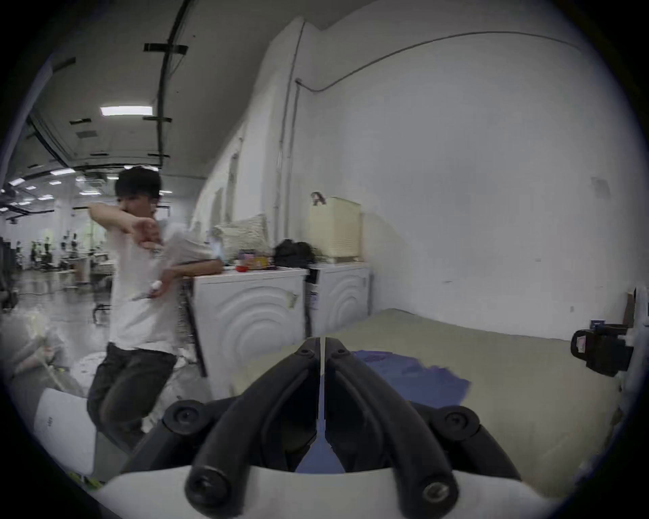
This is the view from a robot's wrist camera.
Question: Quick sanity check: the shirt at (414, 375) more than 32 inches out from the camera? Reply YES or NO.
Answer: NO

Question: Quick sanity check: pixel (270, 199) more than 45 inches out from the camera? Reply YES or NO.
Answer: YES

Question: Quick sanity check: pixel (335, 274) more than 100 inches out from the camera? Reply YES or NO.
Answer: NO

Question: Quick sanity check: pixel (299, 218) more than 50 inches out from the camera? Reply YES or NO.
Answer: YES

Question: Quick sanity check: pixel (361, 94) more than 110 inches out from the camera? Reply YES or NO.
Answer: NO

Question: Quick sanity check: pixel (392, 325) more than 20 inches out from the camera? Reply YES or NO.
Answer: YES

